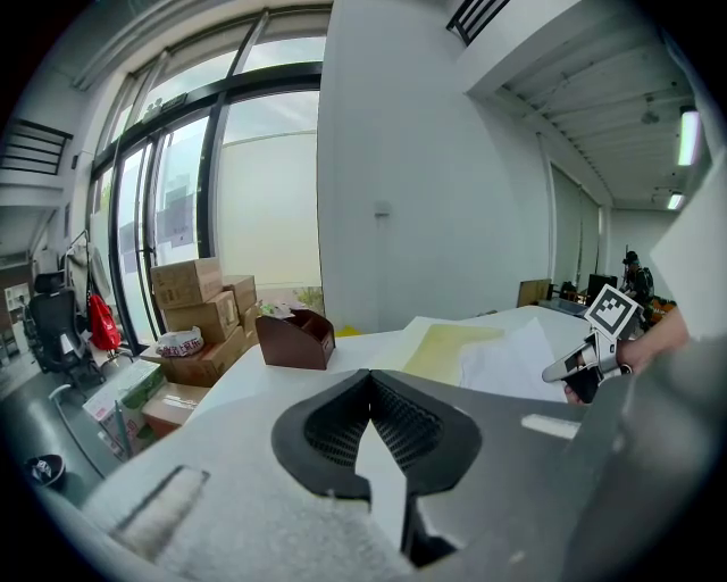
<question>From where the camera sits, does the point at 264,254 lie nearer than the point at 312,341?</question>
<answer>No.</answer>
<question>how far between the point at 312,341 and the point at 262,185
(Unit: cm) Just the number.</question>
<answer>133.4</answer>
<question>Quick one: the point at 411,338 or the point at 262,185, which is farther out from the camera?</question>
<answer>point at 262,185</answer>
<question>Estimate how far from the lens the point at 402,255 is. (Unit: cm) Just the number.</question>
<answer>102.9</answer>
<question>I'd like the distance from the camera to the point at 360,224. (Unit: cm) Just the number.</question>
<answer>94.9</answer>
